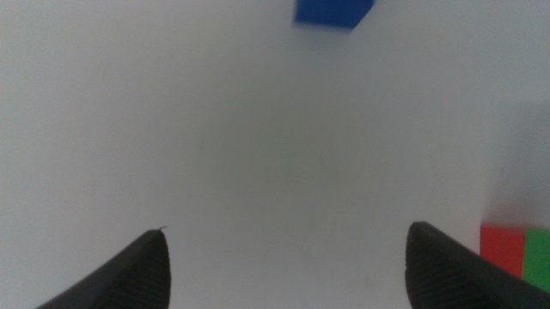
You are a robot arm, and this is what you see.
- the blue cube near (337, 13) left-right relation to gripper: Right.
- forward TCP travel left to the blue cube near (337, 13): 202 mm.
